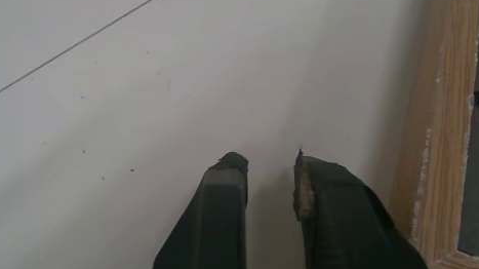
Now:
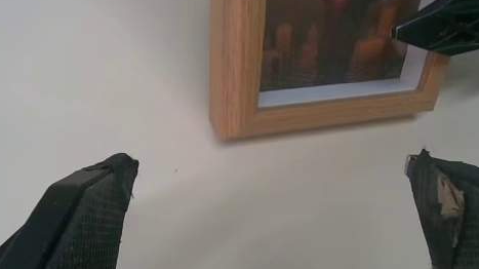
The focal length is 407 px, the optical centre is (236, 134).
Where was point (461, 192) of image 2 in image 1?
on the gripper
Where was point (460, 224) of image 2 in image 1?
on the gripper
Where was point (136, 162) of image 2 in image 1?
on the gripper
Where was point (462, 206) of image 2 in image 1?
on the gripper
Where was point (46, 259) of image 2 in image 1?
on the gripper
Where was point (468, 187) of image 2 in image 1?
on the gripper
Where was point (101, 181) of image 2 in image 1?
on the gripper
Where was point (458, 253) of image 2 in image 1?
on the gripper
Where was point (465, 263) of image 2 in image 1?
on the gripper
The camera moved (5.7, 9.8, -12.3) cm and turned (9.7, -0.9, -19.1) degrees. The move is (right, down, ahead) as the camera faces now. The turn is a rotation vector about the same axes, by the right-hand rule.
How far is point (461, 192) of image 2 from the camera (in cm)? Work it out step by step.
In image 1: it moves with the camera, so can't triangulate
Depth by eye ~ 7.7 cm
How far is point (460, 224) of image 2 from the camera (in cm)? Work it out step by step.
In image 1: it moves with the camera, so can't triangulate
Depth by eye ~ 7.7 cm
